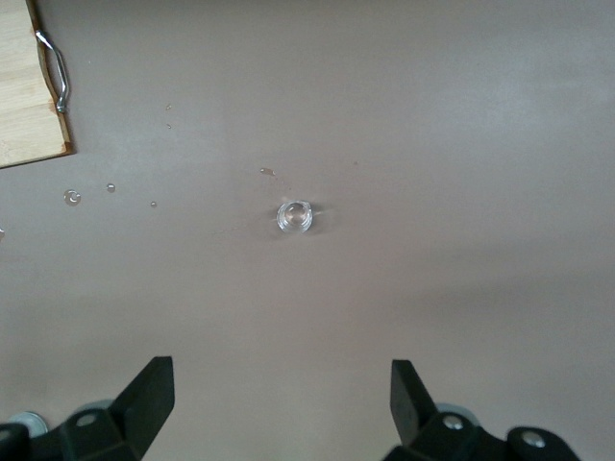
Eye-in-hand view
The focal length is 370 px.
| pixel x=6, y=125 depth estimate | 21.7 inches |
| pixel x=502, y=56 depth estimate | 21.2 inches |
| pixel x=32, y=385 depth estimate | 24.8 inches |
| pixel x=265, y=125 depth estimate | 22.0 inches |
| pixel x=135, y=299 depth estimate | 23.8 inches |
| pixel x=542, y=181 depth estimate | 22.2 inches |
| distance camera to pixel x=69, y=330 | 24.2 inches |
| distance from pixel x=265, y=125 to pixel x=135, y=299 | 13.8 inches |
